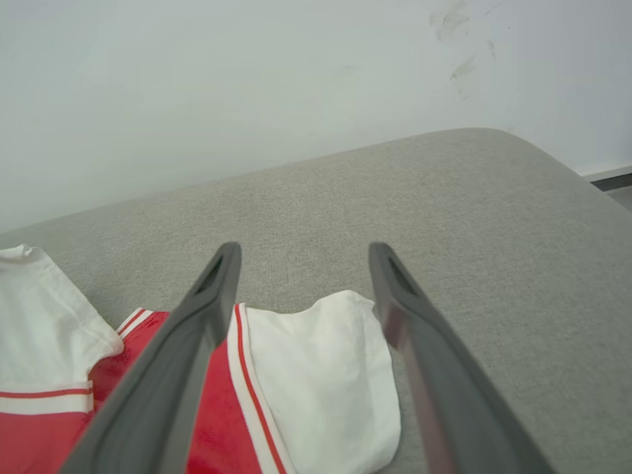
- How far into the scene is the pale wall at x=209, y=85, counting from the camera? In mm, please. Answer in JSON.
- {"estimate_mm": 546}
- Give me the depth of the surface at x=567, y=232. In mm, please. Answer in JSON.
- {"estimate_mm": 285}
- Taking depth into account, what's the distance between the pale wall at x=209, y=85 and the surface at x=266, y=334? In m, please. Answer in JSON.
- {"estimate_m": 0.479}
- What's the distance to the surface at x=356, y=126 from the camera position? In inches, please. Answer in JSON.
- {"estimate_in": 24.6}
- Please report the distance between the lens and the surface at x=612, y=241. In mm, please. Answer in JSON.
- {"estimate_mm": 272}
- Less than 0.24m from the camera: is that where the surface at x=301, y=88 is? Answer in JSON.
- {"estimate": false}
